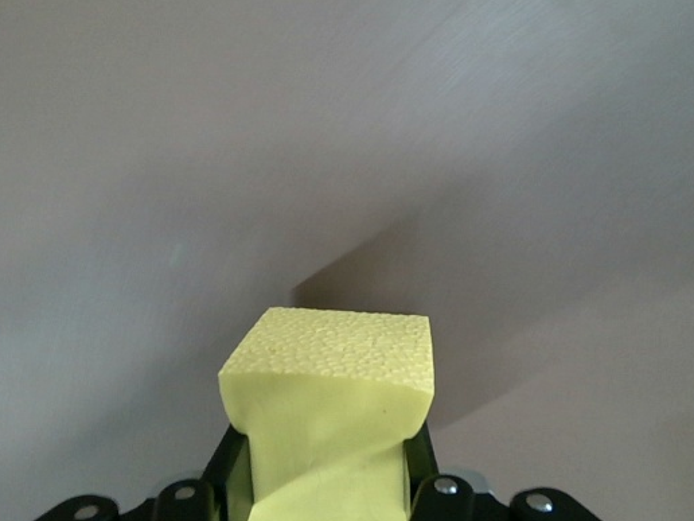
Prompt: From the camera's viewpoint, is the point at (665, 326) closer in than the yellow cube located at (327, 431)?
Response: no

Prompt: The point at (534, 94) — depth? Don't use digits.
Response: nineteen centimetres

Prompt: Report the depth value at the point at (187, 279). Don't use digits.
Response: twenty-one centimetres

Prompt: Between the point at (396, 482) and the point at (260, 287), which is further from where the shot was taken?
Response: the point at (260, 287)

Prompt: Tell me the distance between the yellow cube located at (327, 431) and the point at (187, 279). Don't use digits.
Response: ten centimetres

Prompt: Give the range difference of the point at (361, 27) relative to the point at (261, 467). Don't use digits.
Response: five centimetres

